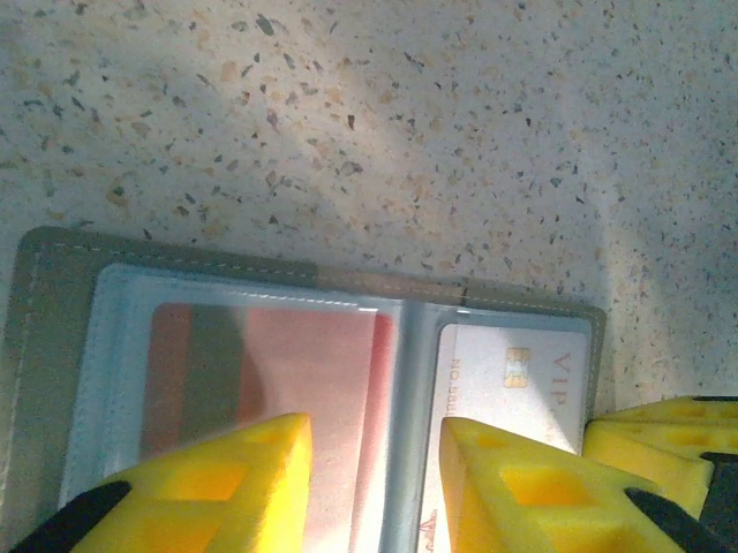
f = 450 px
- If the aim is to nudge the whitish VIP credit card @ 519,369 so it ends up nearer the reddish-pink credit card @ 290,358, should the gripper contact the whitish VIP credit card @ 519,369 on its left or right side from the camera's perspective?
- Right.
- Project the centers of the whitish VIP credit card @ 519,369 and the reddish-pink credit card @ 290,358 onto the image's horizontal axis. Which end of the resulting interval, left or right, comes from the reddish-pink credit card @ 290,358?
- Left.
